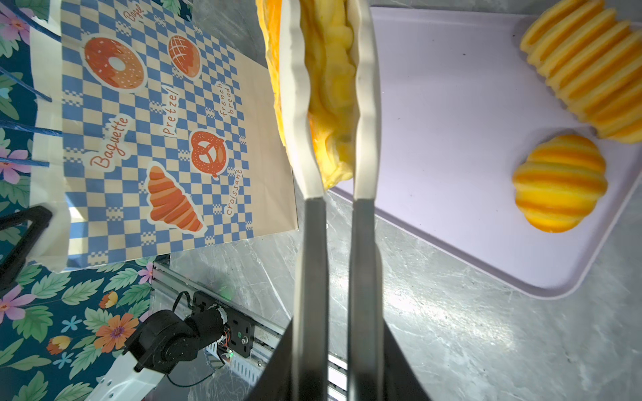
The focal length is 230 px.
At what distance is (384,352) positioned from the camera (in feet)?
0.22

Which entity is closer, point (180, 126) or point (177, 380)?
point (180, 126)

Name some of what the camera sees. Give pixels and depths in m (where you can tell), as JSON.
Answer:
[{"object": "ridged long loaf", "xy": [330, 87]}, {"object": "round roll", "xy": [559, 182], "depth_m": 0.208}]

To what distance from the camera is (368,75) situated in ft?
0.28

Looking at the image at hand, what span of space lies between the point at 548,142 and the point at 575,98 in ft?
0.15

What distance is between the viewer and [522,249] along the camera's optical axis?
257mm

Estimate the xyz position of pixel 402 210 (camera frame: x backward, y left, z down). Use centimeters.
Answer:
(-32.1, -9.4, 2.2)

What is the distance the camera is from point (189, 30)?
295 mm

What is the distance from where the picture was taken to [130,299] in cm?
61.6

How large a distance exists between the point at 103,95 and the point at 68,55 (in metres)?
0.03

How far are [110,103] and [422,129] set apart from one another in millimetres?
345

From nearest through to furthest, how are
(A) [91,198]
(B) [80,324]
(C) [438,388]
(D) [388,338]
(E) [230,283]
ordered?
(D) [388,338] < (A) [91,198] < (C) [438,388] < (E) [230,283] < (B) [80,324]

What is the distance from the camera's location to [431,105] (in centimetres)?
30.8

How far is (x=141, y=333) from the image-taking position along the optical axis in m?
0.38

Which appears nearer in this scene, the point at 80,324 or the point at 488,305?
the point at 488,305

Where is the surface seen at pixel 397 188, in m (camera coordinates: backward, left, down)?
(-0.326, -0.088, -0.007)

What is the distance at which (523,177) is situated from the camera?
0.770 feet

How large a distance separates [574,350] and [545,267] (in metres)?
0.08
